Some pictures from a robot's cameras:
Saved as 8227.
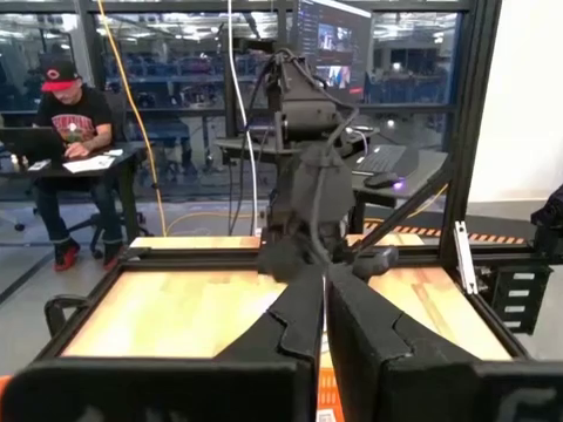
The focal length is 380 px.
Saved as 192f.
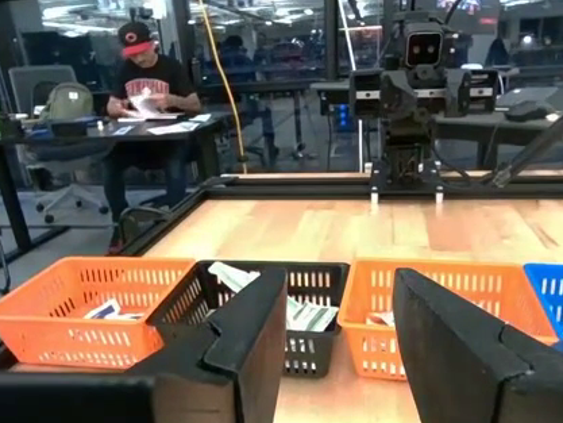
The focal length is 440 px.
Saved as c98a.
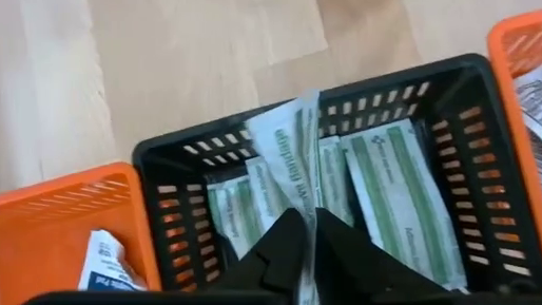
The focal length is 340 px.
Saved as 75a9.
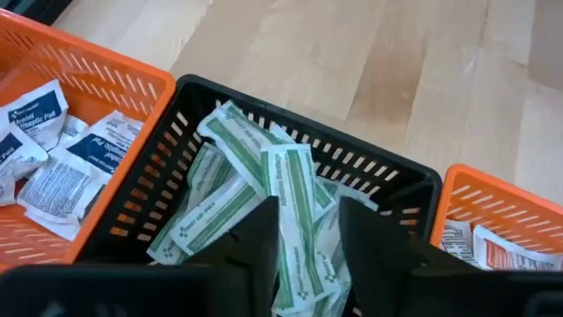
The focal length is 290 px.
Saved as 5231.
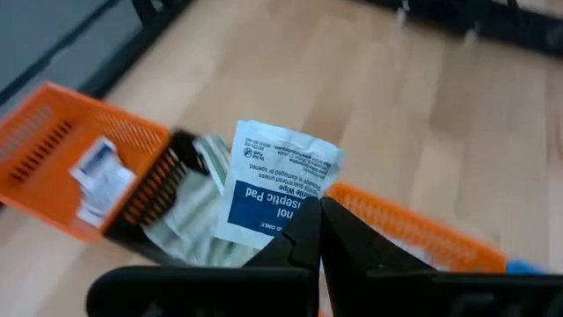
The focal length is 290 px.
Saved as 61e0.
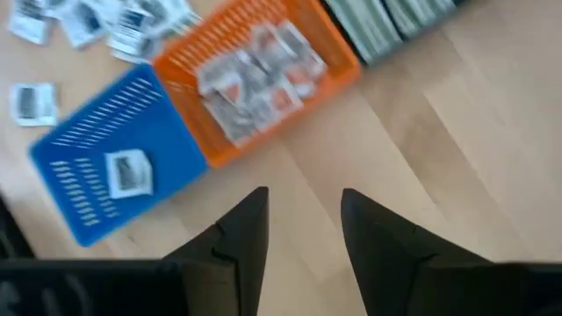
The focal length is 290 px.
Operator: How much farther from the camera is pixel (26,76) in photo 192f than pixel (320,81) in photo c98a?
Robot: 8.9 feet
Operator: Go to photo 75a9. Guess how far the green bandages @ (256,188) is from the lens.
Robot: 0.5 feet
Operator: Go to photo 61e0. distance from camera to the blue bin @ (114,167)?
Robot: 1.0 feet
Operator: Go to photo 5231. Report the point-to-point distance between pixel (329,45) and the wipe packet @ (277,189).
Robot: 1.1 feet
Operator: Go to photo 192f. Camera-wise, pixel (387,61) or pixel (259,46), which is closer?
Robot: pixel (387,61)
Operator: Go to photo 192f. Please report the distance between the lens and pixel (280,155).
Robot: 11.0 feet
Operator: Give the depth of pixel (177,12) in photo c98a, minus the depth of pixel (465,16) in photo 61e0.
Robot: -0.2 feet
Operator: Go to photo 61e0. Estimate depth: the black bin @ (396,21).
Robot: 0.9 feet
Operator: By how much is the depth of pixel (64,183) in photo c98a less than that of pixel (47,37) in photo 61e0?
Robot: 0.6 feet
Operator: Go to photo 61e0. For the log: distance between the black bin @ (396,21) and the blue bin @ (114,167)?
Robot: 1.1 feet
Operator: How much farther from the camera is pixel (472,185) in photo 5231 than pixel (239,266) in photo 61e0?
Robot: 0.8 feet
